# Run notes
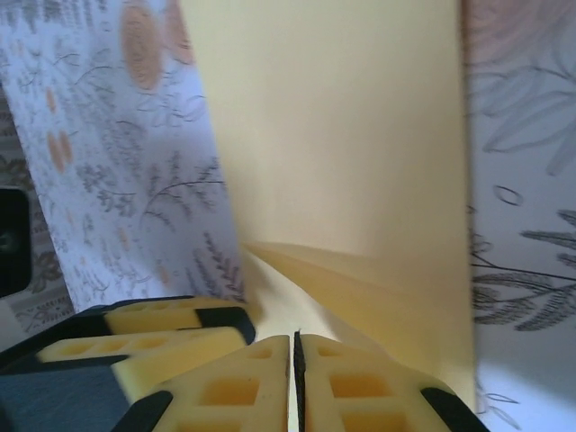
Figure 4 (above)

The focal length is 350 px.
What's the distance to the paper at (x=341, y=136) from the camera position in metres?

0.099

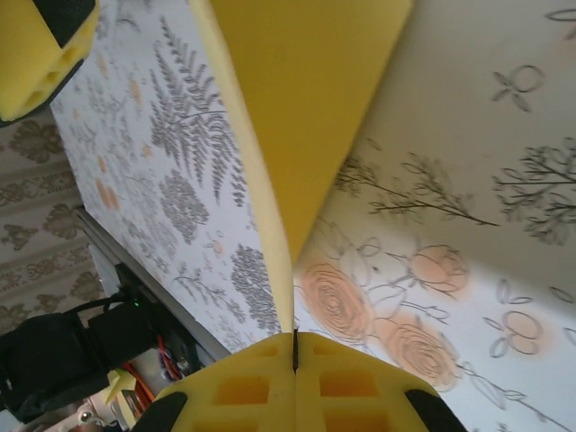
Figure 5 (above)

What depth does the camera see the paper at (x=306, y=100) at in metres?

0.100

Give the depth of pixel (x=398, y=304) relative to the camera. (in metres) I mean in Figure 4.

0.102

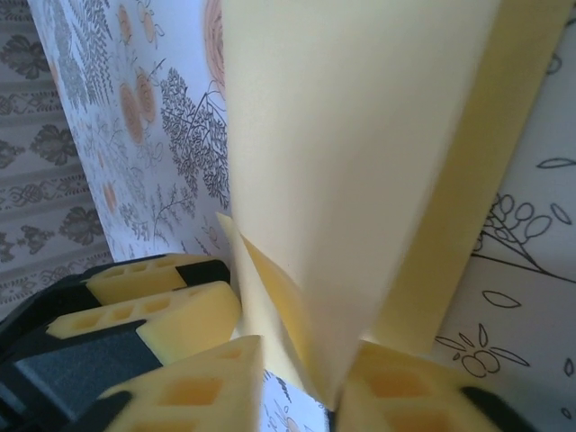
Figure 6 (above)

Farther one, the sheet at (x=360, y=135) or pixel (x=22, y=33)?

pixel (x=22, y=33)

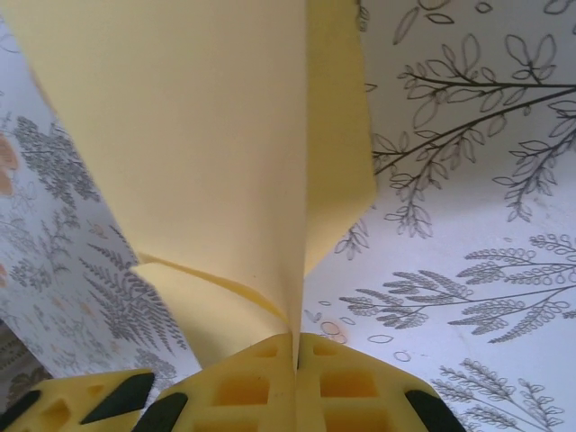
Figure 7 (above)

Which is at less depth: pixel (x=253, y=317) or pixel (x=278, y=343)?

pixel (x=278, y=343)

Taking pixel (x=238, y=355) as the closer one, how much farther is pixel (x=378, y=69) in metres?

0.020

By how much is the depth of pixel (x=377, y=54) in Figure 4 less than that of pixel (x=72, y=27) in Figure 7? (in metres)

0.060

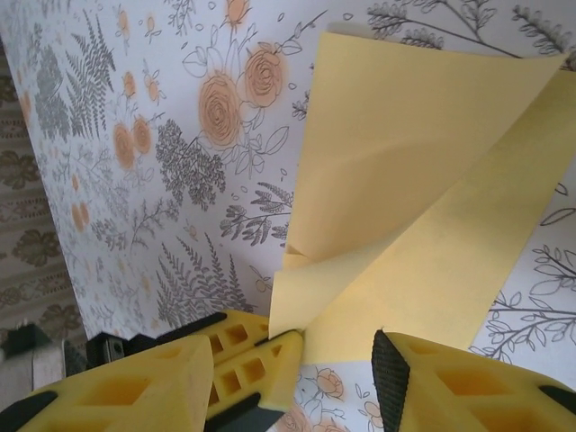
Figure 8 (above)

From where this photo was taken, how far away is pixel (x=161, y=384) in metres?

0.065

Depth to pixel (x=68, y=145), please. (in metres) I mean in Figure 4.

0.287

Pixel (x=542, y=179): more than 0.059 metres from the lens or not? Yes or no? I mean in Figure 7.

yes

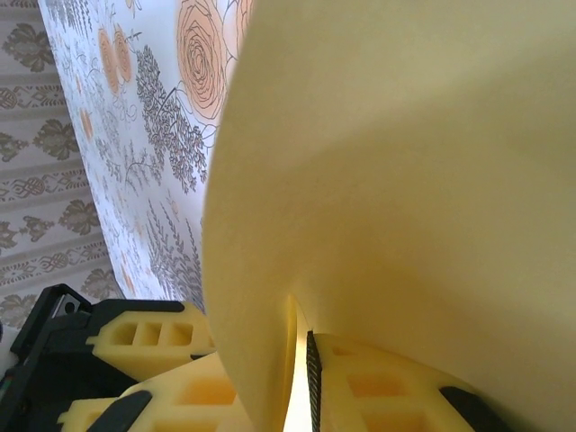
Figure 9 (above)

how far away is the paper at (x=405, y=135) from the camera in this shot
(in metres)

0.058

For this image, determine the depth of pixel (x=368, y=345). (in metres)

0.080

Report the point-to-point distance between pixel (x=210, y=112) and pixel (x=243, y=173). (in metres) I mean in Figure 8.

0.043

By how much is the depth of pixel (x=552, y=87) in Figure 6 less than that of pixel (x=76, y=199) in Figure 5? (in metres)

0.564

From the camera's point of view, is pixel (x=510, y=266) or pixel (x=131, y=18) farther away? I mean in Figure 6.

pixel (x=131, y=18)

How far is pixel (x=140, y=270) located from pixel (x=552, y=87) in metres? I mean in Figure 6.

0.161

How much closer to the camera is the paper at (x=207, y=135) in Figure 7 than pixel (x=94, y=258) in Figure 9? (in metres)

0.543

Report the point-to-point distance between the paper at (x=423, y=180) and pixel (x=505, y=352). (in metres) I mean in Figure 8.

0.066

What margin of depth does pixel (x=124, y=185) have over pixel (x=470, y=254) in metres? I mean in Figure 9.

0.238

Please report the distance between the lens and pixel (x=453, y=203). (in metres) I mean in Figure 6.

0.065

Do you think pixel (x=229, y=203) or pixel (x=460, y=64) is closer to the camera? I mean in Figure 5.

pixel (x=460, y=64)

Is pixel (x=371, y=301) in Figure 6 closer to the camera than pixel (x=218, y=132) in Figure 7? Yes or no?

yes

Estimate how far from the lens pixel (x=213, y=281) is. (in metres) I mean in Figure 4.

0.177

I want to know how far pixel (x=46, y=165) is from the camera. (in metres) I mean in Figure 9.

0.591

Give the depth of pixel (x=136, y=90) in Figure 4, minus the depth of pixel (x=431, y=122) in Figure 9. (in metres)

0.123

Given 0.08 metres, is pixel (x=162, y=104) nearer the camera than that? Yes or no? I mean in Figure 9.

no

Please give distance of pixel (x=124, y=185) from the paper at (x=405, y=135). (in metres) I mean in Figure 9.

0.285

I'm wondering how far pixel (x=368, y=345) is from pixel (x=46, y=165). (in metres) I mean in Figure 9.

0.680

